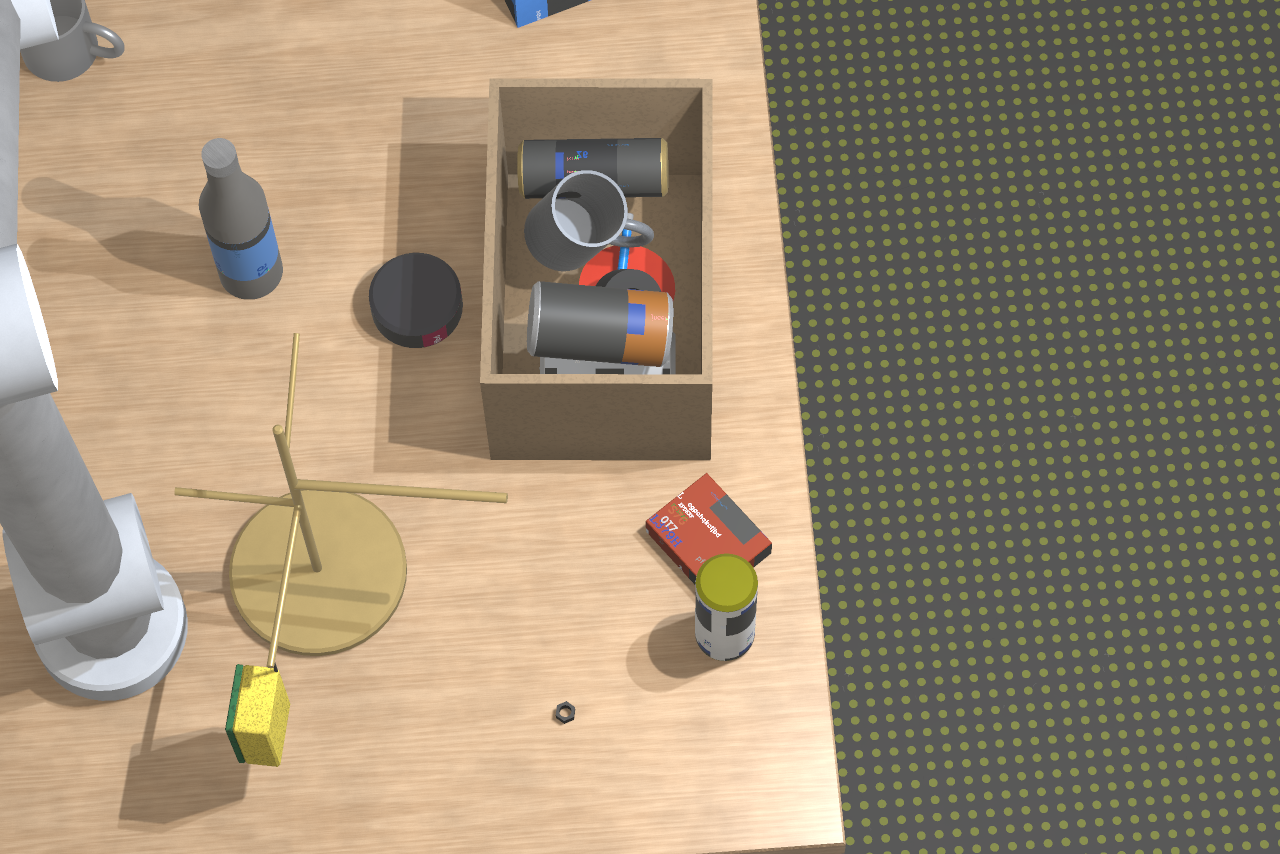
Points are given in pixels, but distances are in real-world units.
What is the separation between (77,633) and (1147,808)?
1.311 metres

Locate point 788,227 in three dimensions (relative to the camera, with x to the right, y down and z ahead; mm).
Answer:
(174, -234, 3810)

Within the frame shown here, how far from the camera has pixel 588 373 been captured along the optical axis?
2913 millimetres

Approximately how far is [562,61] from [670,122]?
0.634 feet

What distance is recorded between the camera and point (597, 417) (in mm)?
2858

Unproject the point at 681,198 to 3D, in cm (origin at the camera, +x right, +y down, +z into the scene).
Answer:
(3.9, -21.5, 304.9)

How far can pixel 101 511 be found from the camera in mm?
2584

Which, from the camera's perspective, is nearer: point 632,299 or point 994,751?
point 632,299

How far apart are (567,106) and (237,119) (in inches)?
13.87

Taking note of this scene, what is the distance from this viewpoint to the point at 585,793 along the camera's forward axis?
9.260 feet

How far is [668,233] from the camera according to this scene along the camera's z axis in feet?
9.957

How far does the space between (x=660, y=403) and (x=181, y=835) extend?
0.559 meters

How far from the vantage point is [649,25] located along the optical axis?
10.262 feet

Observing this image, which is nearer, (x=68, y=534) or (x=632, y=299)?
(x=68, y=534)

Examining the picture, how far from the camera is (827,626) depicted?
3.612m

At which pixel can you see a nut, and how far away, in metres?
(567, 706), 2.848 metres

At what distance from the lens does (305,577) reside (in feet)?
9.483

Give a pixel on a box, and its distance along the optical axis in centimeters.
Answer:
(706,528), 289.1 centimeters

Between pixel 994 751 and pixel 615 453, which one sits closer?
pixel 615 453
